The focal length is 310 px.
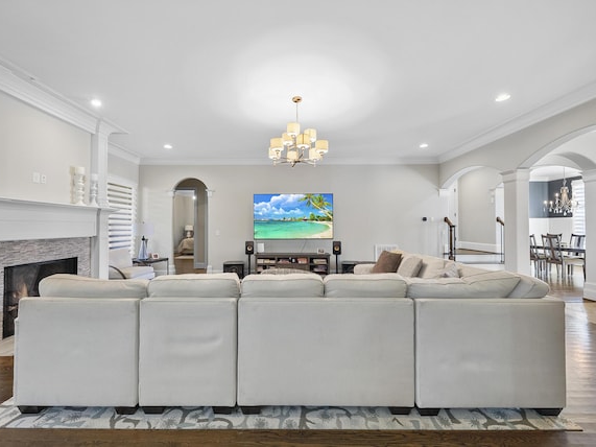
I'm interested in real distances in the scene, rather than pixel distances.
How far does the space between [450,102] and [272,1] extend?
2.80 m

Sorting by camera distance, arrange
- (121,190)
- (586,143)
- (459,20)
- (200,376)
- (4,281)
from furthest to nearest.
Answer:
(121,190)
(586,143)
(4,281)
(459,20)
(200,376)

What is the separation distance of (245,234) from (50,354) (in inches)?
206

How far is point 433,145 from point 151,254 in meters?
6.29

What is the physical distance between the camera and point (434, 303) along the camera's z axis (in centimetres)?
197

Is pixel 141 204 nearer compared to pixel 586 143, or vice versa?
pixel 586 143

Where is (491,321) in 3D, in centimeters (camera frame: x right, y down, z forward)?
(117, 59, 196)

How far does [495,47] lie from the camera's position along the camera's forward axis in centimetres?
281

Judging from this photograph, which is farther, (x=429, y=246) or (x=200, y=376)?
(x=429, y=246)

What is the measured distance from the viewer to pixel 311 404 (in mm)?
1921

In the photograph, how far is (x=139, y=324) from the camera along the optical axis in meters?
1.90

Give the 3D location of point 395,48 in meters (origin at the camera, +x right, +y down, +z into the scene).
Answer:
(0.85, -1.53, 2.79)

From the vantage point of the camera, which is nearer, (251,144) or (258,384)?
(258,384)

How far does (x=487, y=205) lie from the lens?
897 centimetres

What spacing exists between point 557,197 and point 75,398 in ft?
37.6

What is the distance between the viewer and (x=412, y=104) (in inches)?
161

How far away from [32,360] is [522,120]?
596 cm

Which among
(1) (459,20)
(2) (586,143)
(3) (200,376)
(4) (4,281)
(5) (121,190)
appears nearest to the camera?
(3) (200,376)

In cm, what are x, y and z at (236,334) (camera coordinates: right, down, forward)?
(-38, 68, 192)

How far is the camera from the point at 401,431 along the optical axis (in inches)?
71.9

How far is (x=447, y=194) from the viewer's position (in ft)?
23.7

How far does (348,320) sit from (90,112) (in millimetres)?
4321

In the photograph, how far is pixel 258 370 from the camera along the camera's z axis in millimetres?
1913
